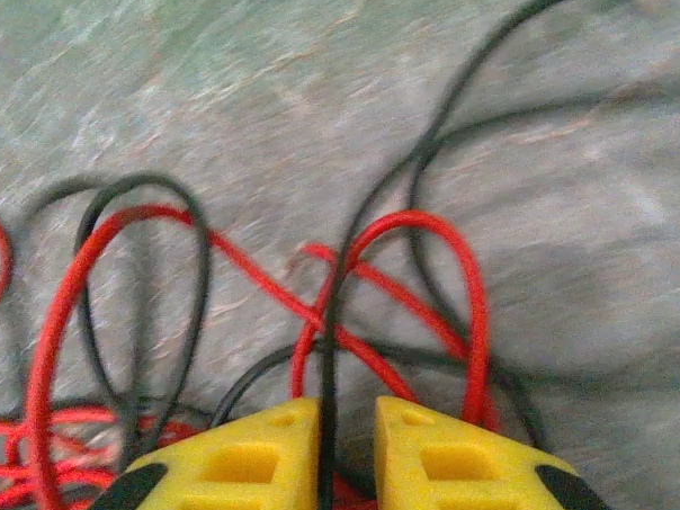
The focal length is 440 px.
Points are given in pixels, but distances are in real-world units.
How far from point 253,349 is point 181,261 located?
3.4cm

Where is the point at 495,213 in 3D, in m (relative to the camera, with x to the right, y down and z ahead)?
(0.034, -0.009, 0.095)

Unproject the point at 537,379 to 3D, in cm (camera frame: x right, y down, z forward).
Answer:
(4.0, 2.6, 8.9)

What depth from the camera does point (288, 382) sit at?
110mm

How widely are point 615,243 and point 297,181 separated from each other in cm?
7.3

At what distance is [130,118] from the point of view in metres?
0.139

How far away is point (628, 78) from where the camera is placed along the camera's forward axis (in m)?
0.087

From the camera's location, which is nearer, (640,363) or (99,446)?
(640,363)

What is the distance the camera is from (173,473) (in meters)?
0.063

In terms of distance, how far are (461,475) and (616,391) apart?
3.6cm

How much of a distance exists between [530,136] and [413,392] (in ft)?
0.202

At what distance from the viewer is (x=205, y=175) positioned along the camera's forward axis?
126 mm

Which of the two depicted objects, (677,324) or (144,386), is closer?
(677,324)

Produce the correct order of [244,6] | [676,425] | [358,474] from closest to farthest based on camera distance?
[676,425] < [358,474] < [244,6]

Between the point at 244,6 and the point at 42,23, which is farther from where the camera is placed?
the point at 42,23

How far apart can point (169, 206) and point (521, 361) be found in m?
0.101

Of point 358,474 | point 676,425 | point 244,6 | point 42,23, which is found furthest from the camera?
point 42,23

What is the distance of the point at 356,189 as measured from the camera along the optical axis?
0.353 feet

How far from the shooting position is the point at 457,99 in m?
0.100

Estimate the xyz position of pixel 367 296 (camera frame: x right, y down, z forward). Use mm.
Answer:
(7, 10, 104)

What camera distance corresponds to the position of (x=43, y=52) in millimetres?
158

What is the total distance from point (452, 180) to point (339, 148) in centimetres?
3.0

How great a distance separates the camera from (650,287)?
0.083 meters
